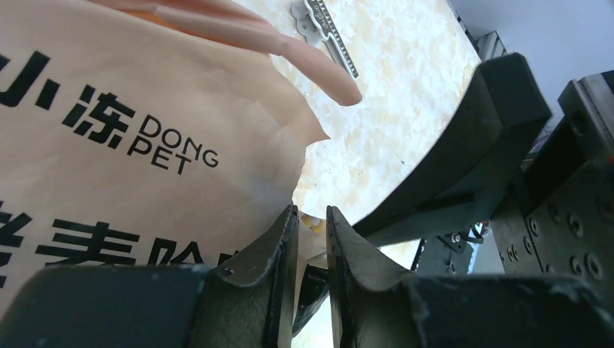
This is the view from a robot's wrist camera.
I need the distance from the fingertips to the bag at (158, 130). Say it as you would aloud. Seventy-five millimetres
